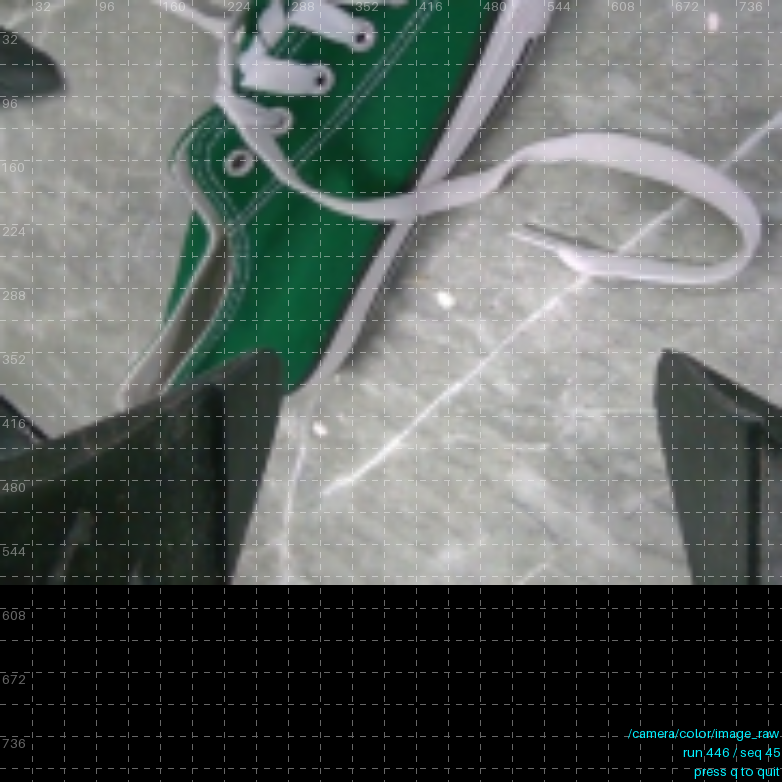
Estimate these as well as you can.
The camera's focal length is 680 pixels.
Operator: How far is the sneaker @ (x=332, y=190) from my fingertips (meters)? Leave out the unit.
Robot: 0.095
